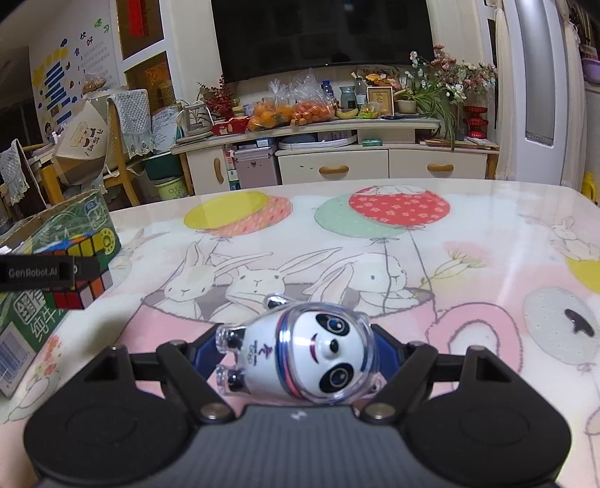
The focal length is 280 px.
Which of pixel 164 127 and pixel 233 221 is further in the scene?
pixel 164 127

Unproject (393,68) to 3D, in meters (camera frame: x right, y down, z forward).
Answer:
(0.491, -1.016, 1.137)

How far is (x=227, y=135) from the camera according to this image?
123.7 cm

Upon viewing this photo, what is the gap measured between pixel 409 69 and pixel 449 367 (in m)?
1.567

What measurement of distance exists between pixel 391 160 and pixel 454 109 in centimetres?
44.2

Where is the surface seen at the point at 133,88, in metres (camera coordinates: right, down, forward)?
(-1.121, -1.174, 1.350)

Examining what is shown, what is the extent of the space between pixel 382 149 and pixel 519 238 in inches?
40.68

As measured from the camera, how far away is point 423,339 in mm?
171

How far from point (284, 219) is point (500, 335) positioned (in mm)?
275

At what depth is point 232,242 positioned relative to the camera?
0.320 meters

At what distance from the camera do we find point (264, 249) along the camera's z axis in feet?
0.966

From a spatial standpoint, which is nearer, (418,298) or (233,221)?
(418,298)

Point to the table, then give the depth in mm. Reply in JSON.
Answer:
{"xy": [468, 240], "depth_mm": 256}

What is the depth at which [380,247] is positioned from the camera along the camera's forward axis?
0.267m

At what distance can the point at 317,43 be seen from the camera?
1100mm

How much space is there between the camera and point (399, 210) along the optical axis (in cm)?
33.0

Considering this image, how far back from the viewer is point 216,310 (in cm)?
22.4

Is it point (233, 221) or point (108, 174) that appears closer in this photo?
point (233, 221)
